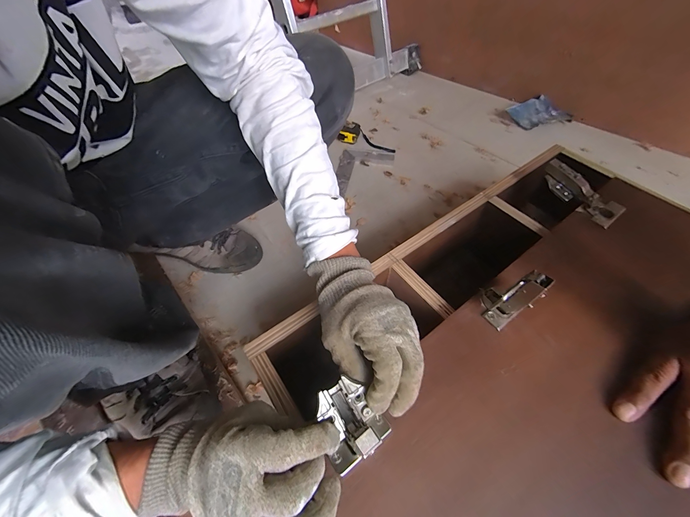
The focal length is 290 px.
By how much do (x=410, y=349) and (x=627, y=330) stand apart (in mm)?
258

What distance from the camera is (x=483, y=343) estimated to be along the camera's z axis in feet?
1.019

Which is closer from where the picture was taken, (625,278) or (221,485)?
(221,485)

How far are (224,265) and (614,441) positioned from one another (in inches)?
22.31

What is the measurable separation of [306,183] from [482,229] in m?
0.354

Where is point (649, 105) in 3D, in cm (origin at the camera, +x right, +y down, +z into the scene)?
(94.3, -47.5, 89.9)

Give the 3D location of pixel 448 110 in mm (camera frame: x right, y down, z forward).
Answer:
(325, -468, 914)

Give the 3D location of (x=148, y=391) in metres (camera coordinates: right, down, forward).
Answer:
(-0.240, 0.163, 0.354)

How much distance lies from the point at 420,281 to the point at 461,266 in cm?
23.6

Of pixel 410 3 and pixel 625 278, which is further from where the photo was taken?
pixel 410 3

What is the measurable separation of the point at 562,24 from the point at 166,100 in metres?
1.040

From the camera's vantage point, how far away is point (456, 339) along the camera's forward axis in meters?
0.315

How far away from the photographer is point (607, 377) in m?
0.283

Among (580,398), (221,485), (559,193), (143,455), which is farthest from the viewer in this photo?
(559,193)

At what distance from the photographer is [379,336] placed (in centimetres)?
24.1

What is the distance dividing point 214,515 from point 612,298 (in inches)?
17.63

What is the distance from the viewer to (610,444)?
0.840 feet

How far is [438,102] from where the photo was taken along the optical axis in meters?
0.946

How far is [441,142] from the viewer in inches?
31.94

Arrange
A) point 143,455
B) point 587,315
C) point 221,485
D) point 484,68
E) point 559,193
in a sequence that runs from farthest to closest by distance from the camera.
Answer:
point 484,68
point 559,193
point 587,315
point 143,455
point 221,485

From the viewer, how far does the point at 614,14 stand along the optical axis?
0.707 m

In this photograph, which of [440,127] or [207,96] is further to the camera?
[440,127]

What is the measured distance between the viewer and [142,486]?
0.225 meters
